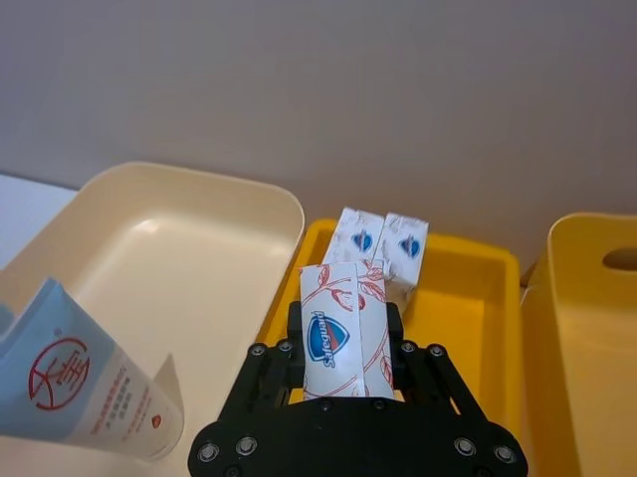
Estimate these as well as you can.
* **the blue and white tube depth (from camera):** 215 mm
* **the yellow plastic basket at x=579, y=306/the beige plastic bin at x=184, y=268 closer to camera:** The yellow plastic basket
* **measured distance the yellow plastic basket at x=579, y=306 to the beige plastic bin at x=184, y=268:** 393 mm
